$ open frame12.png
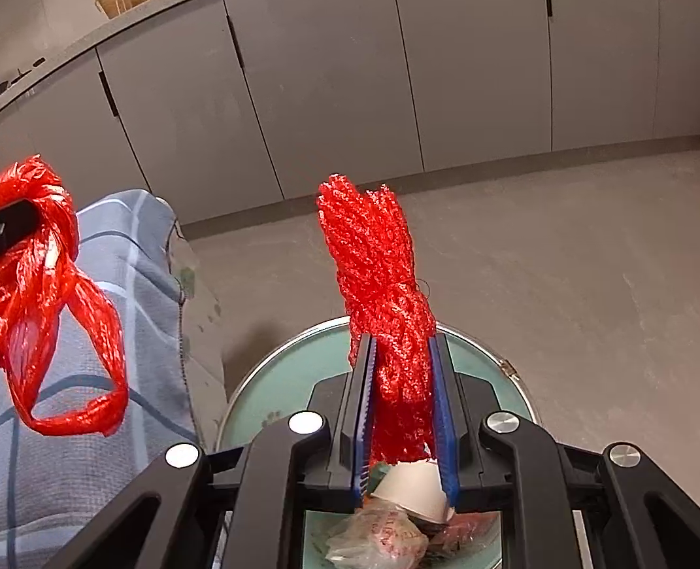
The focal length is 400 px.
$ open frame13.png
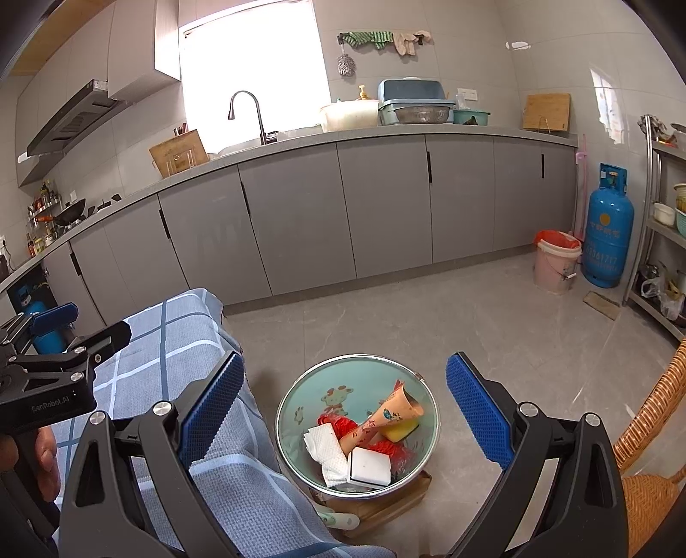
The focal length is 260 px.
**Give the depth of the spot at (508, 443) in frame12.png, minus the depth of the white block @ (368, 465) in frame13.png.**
-23.9 centimetres

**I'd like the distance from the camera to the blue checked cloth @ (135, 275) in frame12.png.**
roughly 33.3 centimetres

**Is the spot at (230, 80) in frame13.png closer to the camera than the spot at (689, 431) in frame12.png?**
no

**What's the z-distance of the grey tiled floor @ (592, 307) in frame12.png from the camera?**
roughly 73.9 centimetres

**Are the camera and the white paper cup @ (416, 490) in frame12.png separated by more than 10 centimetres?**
yes

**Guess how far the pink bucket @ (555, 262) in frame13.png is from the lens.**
roughly 95.5 centimetres

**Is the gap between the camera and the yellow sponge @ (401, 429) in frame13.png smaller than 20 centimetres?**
no

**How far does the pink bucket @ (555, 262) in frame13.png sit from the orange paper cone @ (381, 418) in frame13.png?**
roughly 117.0 centimetres

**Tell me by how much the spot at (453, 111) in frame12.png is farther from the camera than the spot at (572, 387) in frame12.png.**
roughly 37.6 centimetres

